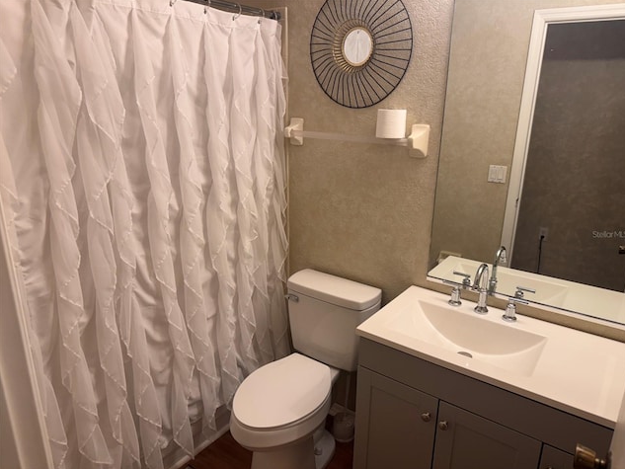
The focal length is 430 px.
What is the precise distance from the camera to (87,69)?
1306mm

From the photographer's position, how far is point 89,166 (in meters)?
1.36

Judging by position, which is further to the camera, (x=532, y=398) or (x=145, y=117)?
(x=145, y=117)

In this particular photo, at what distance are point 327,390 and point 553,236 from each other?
1.06 metres

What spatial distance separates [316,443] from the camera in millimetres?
2126

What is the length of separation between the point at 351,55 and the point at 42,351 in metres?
1.57

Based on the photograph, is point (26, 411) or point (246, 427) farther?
point (246, 427)

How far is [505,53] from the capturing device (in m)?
1.53

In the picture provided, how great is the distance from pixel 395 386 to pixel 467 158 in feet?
2.94

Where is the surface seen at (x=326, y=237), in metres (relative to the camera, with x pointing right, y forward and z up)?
(0.07, 2.13, -0.01)

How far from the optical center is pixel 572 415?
1.18m

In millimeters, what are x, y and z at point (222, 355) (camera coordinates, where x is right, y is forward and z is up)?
(-414, 2004, -559)

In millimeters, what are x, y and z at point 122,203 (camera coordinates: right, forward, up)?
(-641, 1471, 103)

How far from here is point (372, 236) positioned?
6.46 ft

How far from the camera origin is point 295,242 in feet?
7.43

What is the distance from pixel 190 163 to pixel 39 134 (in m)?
0.51

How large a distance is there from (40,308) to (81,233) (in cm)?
26

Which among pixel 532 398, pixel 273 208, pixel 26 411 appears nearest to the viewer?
pixel 26 411

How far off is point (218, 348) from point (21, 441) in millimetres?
1360

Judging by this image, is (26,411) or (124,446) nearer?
(26,411)

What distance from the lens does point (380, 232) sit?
1.94 m

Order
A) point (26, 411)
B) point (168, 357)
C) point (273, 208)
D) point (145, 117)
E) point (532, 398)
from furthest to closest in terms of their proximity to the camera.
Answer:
point (273, 208)
point (168, 357)
point (145, 117)
point (532, 398)
point (26, 411)

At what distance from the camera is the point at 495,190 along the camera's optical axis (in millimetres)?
1650
